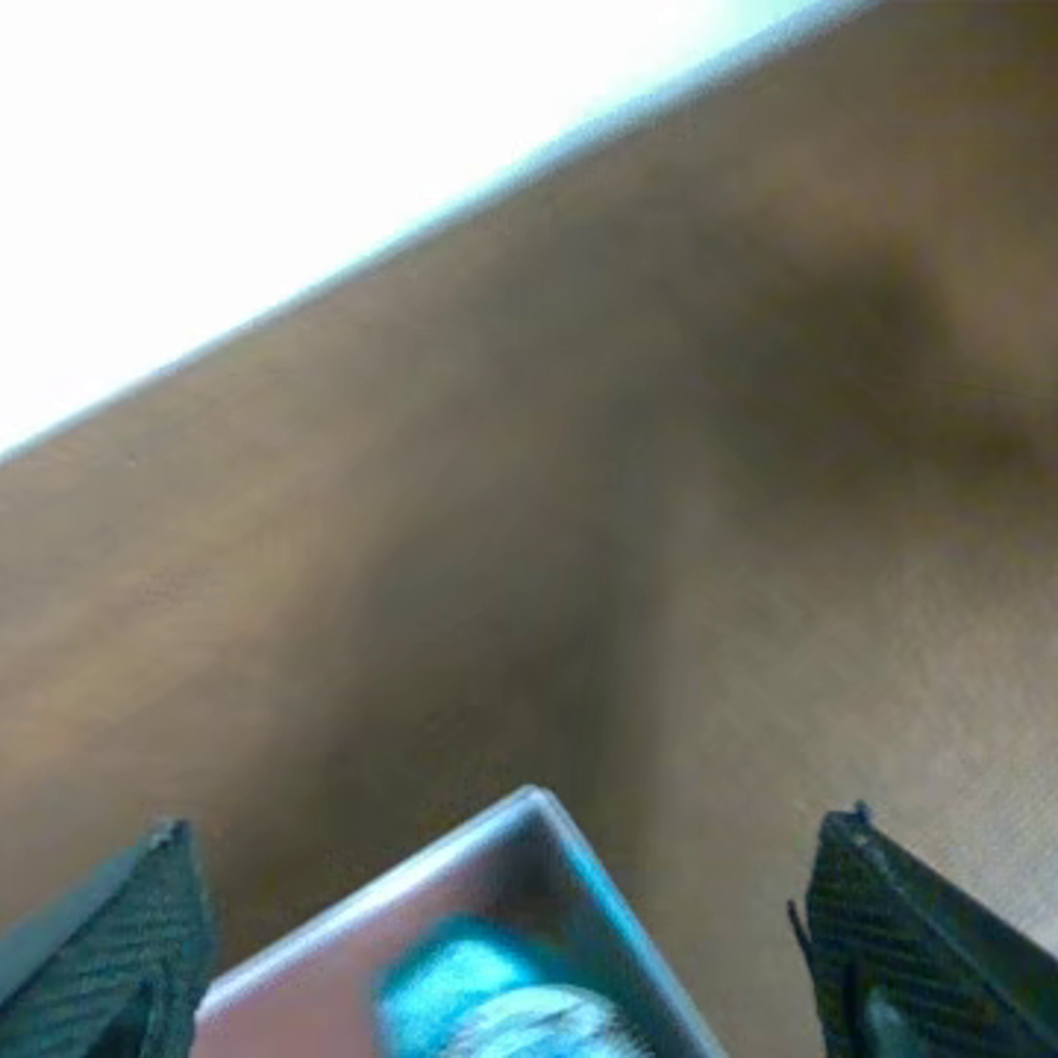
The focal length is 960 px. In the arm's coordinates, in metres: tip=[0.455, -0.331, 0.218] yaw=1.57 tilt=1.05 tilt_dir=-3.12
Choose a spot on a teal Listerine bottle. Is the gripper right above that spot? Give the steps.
Teal Listerine bottle: at (483, 997)
Spot straight below the gripper: (528, 994)
Offset right in the picture ≈ -0.008 m
Offset up in the picture ≈ 0.000 m
Picture right, in the arm's axes = (cos(yaw), sin(yaw)) = (cos(1.57), sin(1.57)) = (0.001, 1.000)
Picture up, in the arm's axes = (-sin(yaw), cos(yaw)) = (-1.000, 0.001)
Move = offset right × picture right + offset up × picture up = -0.008 × (0.001, 1.000) + 0.000 × (-1.000, 0.001) = (0.000, -0.008) m
Goal = tip + move = (0.455, -0.331) + (0.000, -0.008) = (0.455, -0.339) m
Length of the move = √(0.000² + (-0.008)²) = 0.008 m
Lined up (within 0.02 m)? 0.008 < 0.02, so yes
